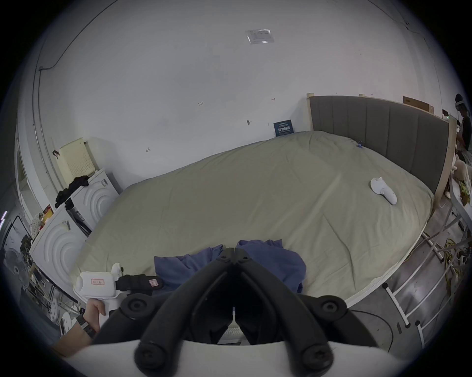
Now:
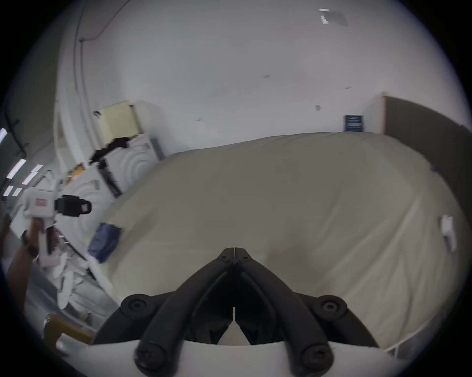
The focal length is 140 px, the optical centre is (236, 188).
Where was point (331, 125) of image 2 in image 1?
[263, 134]
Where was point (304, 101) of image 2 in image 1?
[236, 119]
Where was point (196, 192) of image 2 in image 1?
[155, 214]
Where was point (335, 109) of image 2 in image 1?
[265, 119]
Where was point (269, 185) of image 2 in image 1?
[208, 197]
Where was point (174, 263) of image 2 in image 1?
[149, 268]
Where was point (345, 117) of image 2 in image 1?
[275, 124]
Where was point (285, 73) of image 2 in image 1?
[217, 97]
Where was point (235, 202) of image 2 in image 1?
[184, 215]
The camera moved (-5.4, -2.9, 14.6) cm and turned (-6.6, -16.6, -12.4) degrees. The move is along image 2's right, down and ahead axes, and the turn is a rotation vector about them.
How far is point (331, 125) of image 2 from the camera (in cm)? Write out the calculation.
In image 1: (263, 134)
Lens distortion: too large to triangulate
Depth ≈ 83.4 cm
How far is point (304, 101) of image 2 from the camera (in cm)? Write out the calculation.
In image 1: (236, 119)
Lens distortion: too large to triangulate
Depth ≈ 80.9 cm
